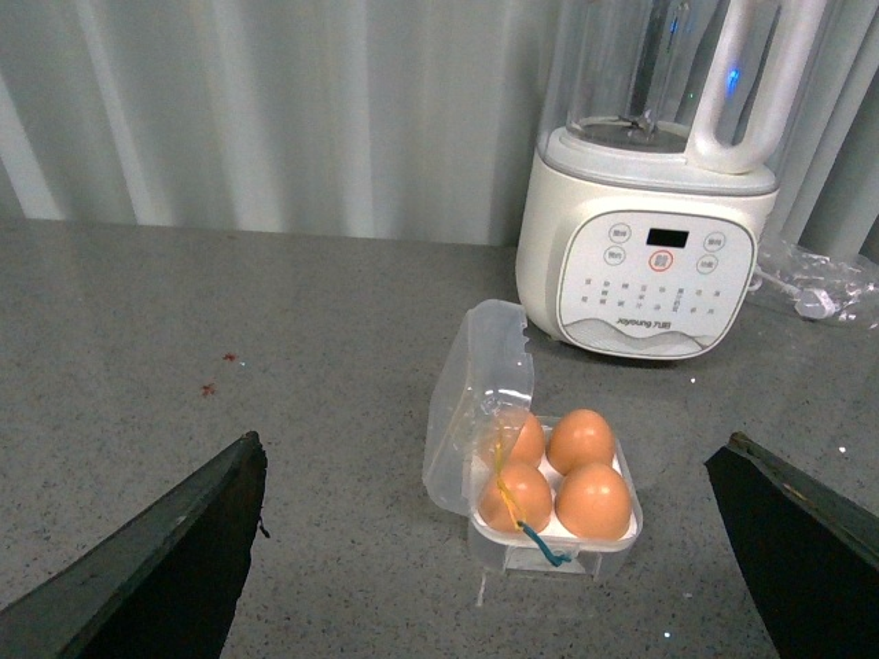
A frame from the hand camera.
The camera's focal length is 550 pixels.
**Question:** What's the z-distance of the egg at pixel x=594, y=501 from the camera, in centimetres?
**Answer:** Looks like 30.2 cm.

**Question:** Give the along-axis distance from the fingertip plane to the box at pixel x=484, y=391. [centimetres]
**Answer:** Close to 12.7 cm.

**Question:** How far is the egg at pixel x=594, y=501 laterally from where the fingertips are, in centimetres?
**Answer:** Roughly 7.7 cm to the right.

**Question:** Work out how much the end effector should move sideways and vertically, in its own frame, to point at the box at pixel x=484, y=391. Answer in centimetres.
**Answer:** The gripper should go 1.2 cm to the right and 7.7 cm down.

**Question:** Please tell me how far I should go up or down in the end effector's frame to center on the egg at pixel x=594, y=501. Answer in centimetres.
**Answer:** Shift 16.1 cm down.

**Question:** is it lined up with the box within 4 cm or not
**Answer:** no

